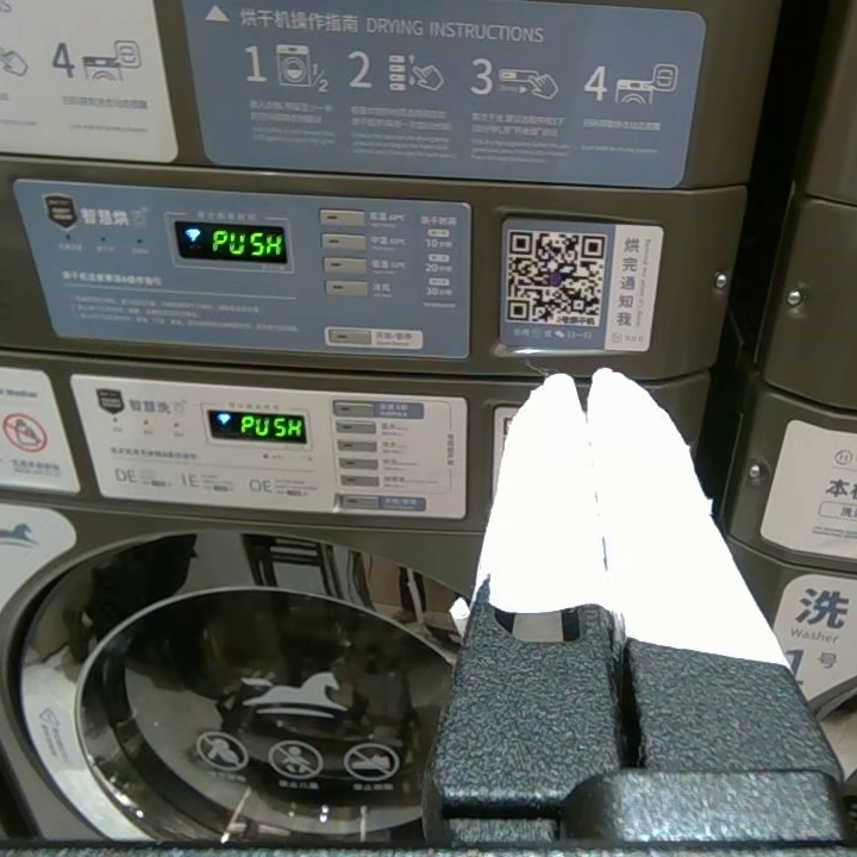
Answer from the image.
Operator: How wide is the QR code sticker near (557, 260), so I know how far to open the claw?
A. 11.2 cm B. 6.3 cm
Robot: B.
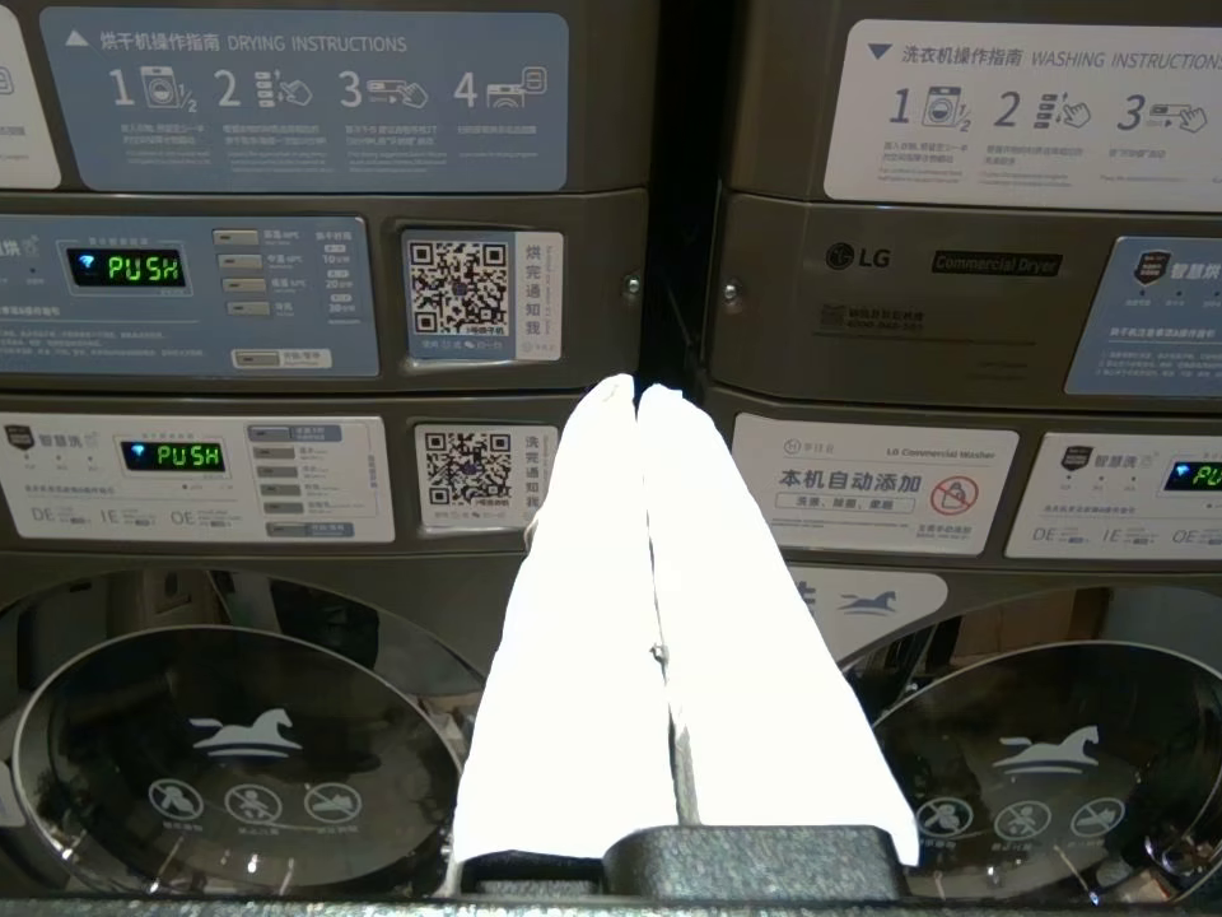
Operator: How wide is the QR sticker near (453, 269), so I know how far to open the claw?
A. 9.7 cm B. 6.3 cm
Robot: B.
